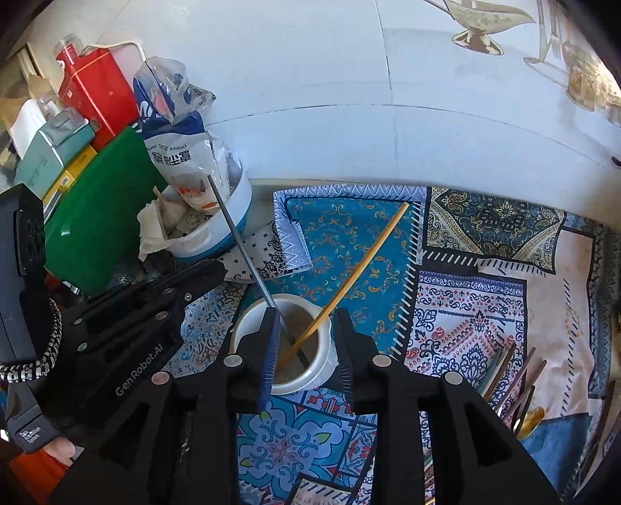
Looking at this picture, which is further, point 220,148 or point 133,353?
point 220,148

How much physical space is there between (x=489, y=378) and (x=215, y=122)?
514 mm

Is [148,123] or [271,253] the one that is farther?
[271,253]

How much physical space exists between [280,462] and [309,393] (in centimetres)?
9.8

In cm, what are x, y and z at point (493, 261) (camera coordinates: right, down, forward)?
(26.0, 0.6, 25.3)

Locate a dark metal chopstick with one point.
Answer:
(241,241)

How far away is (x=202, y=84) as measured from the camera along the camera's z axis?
257mm

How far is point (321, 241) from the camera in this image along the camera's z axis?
0.353 metres

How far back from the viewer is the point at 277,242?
36.8 centimetres

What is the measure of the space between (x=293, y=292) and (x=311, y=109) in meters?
0.241

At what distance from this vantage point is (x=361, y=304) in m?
0.286

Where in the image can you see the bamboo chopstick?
(349, 280)

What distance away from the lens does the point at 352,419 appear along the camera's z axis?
214 mm

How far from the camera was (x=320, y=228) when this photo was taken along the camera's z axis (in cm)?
36.8

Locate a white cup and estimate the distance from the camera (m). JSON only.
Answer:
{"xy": [318, 365], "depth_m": 0.176}

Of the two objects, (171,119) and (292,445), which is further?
(292,445)

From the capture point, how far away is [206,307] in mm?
345

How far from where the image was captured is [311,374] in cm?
17.3

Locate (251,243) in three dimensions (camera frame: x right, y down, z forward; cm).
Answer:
(-8.2, -2.1, 37.2)

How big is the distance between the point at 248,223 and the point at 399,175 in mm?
253
